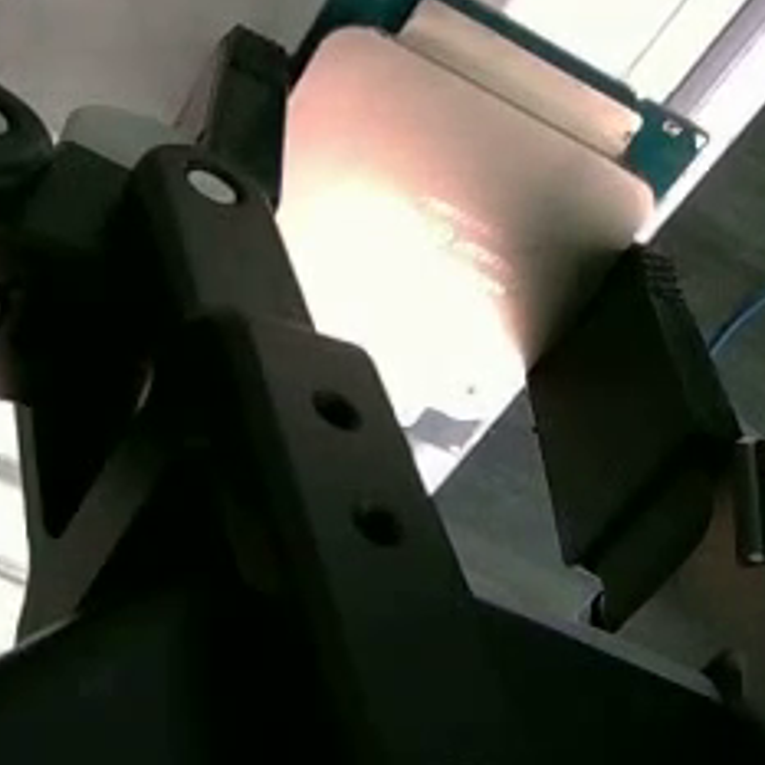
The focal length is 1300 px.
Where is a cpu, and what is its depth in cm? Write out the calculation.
Pixel: (451, 192)
Endpoints: (283, 122), (585, 294)
Span in the image = sqrt((585 - 283)^2 + (294 - 122)^2) = 348 px
Physical span: about 4.2 cm
Distance = focal length * physical span / span in the image = 1300 * 4.2 / 348 = 15.7 cm
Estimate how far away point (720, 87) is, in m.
0.338
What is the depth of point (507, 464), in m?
1.460
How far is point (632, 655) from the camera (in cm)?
9.3
